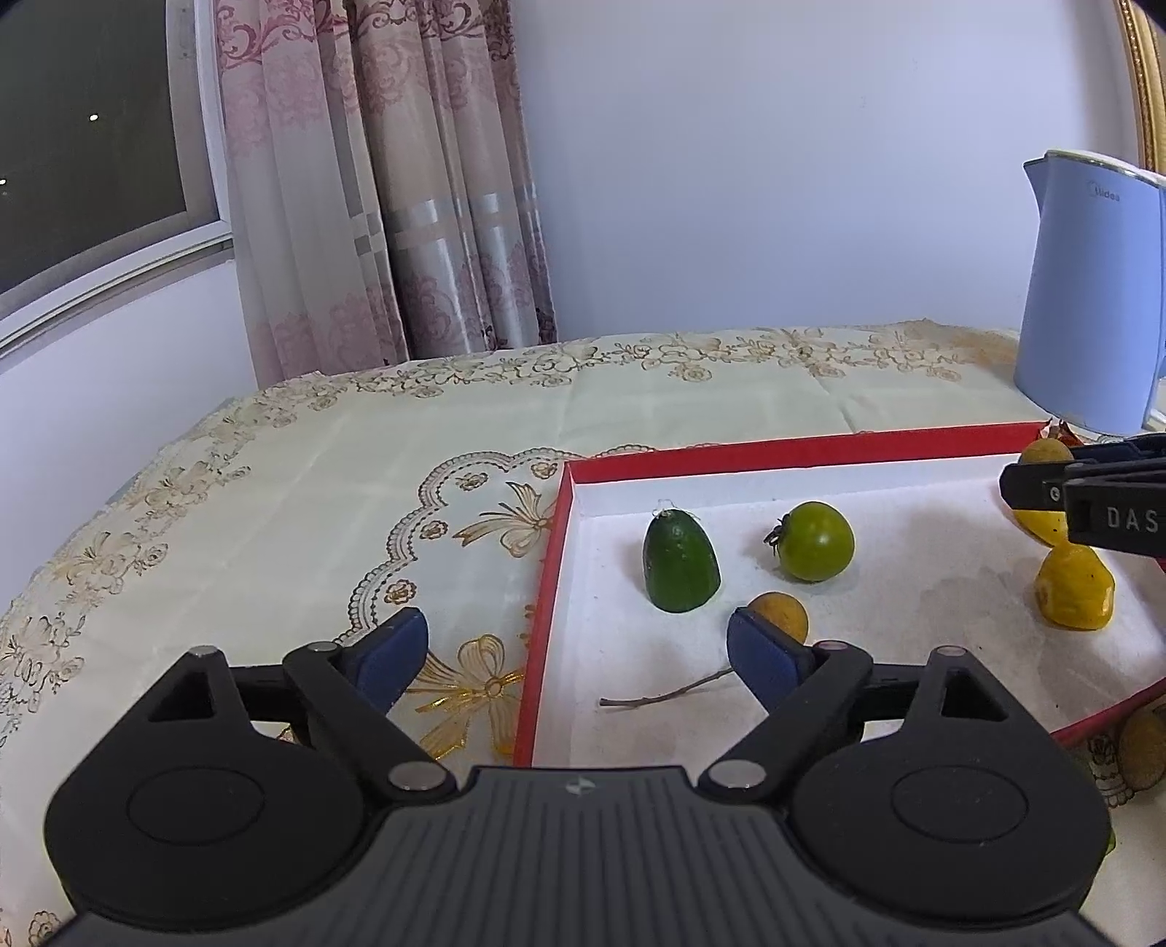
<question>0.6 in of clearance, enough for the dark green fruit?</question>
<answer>No.</answer>
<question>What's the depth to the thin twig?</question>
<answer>Depth: 7.7 in.</answer>
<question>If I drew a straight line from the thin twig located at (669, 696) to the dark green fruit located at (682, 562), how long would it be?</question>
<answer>About 2.2 in apart.</answer>
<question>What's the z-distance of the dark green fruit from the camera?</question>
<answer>Depth: 8.7 in.</answer>
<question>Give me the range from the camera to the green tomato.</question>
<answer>The camera is 8.6 in from the green tomato.</answer>
